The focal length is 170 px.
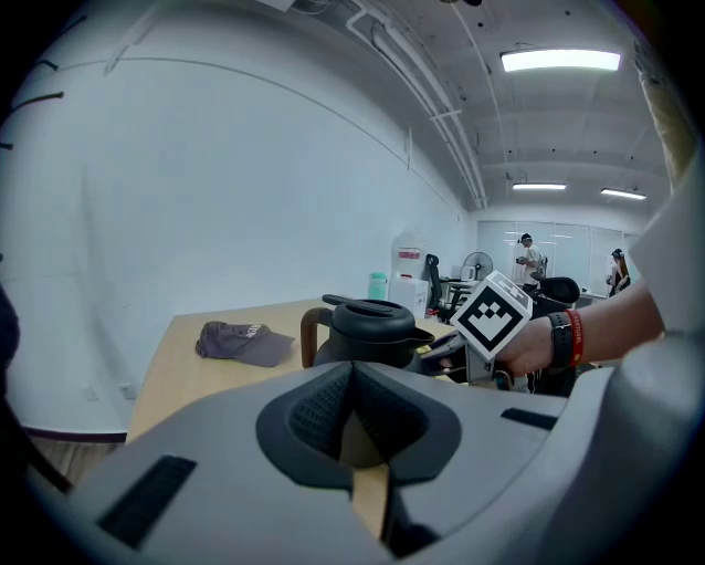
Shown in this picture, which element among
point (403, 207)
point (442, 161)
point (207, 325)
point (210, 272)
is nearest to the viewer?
point (207, 325)

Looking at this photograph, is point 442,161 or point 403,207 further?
point 442,161

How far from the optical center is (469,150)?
1.879 meters

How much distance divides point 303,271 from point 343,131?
1.151 metres

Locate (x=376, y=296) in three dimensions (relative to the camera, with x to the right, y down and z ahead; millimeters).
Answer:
(86, 52, 599)

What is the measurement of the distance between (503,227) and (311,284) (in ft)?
17.810

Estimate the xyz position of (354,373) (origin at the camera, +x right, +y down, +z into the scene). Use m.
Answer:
(0.001, 0.058, 0.099)

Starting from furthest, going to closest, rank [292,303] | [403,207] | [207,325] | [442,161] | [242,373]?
[442,161]
[403,207]
[292,303]
[207,325]
[242,373]

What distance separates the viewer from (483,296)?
16.1cm

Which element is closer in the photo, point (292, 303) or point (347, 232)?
point (292, 303)

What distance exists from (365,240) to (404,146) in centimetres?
144.1

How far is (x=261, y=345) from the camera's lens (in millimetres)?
402

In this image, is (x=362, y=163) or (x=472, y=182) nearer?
(x=362, y=163)

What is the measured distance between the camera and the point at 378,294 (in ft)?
1.961

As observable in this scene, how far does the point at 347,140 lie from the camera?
3.611 ft

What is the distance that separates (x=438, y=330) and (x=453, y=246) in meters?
3.355

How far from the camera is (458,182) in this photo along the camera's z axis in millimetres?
3378

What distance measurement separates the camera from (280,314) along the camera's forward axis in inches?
30.37

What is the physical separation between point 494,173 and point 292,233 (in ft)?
17.830

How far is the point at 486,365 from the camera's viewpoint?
159 mm

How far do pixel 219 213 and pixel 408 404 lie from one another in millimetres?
981

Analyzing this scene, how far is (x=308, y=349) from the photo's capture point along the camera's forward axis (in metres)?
0.257

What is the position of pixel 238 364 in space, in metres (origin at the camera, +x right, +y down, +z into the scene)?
(-0.301, 0.216, 0.370)
